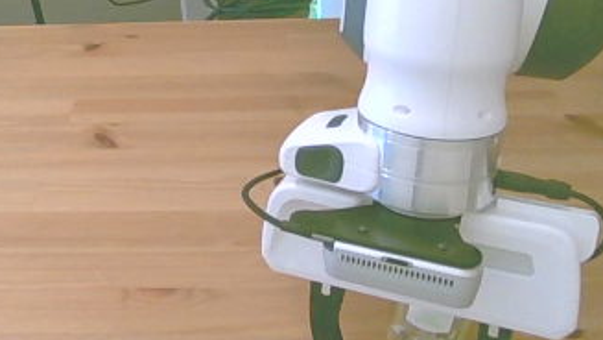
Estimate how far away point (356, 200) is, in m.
0.441
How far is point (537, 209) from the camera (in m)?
0.423
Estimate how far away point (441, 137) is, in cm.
40.0
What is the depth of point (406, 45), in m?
0.387
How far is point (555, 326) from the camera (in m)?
0.423
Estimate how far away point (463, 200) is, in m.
0.408
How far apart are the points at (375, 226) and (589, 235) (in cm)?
12.3
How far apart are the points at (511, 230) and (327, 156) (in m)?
0.114
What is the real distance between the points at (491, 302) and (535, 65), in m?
0.154
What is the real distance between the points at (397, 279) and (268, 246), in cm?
8.7
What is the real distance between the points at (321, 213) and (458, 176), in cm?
10.0
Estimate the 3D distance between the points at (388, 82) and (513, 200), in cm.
10.7
